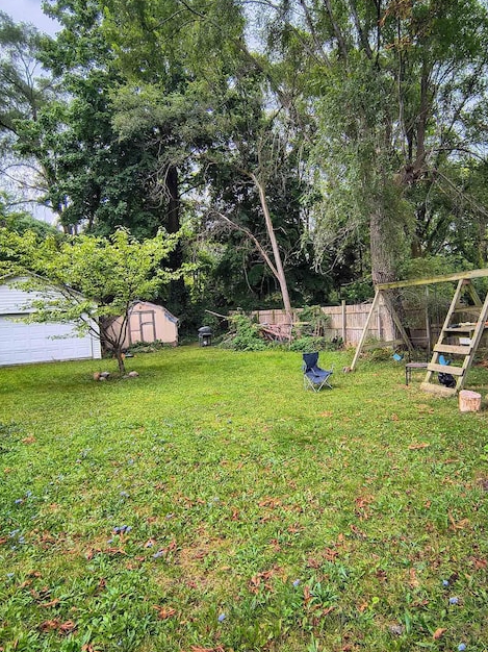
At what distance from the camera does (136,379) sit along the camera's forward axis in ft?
30.6

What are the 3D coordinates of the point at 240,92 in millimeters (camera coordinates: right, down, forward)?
(-54, -9242, 14945)

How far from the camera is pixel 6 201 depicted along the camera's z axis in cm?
2165

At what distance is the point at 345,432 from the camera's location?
14.3 ft

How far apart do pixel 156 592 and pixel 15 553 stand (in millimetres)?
1188

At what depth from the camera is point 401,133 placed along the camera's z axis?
853 cm

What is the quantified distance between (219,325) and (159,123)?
364 inches

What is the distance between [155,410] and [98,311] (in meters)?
3.44

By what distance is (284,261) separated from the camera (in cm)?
1753

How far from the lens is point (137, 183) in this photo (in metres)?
17.8

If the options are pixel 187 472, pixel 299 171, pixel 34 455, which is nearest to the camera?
pixel 187 472

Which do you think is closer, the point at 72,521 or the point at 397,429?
the point at 72,521

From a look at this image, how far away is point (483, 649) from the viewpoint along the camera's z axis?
5.07ft

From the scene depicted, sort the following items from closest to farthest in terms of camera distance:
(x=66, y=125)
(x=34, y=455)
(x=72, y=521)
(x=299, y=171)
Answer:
(x=72, y=521), (x=34, y=455), (x=299, y=171), (x=66, y=125)

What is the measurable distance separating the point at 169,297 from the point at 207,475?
16337mm

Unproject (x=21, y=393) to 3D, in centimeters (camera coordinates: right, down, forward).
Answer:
(-469, 143, 837)

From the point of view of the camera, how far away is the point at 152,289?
370 inches

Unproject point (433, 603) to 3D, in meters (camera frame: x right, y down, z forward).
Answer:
(0.96, 1.40, 1.81)

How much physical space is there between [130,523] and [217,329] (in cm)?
1578

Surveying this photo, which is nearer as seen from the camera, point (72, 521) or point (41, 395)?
point (72, 521)

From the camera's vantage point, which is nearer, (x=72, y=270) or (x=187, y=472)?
(x=187, y=472)

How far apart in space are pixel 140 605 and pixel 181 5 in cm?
1235

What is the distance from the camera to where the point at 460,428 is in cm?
413
